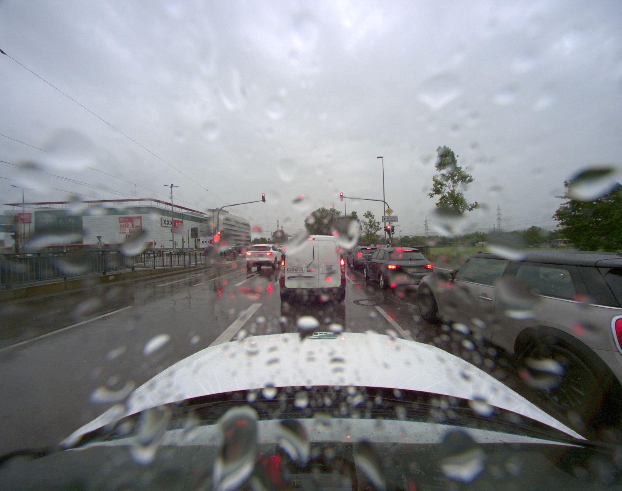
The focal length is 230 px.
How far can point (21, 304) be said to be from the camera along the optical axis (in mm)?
6157

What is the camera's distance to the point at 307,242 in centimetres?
593

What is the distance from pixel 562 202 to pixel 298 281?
140ft

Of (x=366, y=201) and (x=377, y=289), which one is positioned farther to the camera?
(x=366, y=201)

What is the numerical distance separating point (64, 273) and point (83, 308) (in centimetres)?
144

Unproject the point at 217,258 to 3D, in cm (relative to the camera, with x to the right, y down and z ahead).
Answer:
(-845, 123, 2005)

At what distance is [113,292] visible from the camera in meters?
9.53

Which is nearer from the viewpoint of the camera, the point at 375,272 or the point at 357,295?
the point at 357,295

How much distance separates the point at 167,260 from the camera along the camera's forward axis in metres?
13.2

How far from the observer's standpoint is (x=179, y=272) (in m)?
13.3

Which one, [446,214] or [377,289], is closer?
[377,289]

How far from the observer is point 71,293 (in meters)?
7.43

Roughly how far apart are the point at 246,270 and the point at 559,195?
41343 millimetres

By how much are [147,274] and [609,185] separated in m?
50.2

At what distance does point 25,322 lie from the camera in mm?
6585

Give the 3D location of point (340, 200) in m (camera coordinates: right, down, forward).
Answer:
(2.45, -4.29, 23.02)

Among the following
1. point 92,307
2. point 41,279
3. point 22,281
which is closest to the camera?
point 22,281

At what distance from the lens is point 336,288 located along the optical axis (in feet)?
19.2

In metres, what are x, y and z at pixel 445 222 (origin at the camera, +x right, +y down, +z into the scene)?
(11.94, -2.01, 21.44)

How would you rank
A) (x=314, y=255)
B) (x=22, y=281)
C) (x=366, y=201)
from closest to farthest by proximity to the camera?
1. (x=314, y=255)
2. (x=22, y=281)
3. (x=366, y=201)

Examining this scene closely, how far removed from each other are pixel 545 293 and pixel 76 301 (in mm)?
12203

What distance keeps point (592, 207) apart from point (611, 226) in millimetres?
2659

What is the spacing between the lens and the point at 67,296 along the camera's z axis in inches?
287
